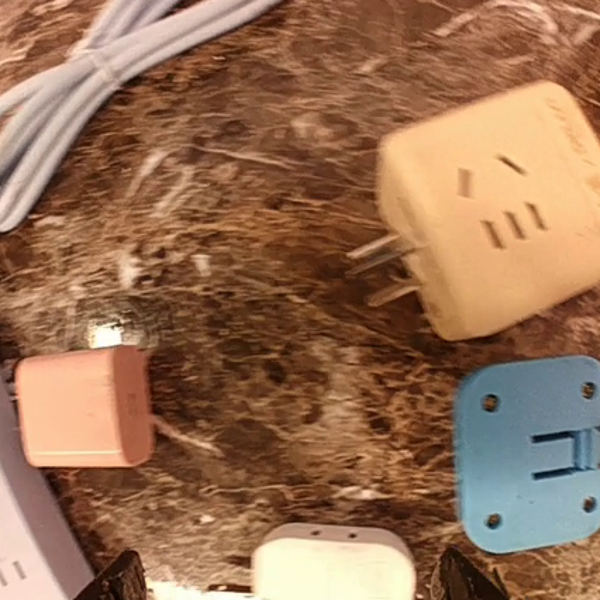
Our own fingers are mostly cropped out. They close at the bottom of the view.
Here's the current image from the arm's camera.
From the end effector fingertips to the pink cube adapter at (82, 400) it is 9.5 centimetres.
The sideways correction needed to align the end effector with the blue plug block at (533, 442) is 7.9 centimetres right.
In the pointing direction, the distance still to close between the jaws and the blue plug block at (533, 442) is 4.9 centimetres.
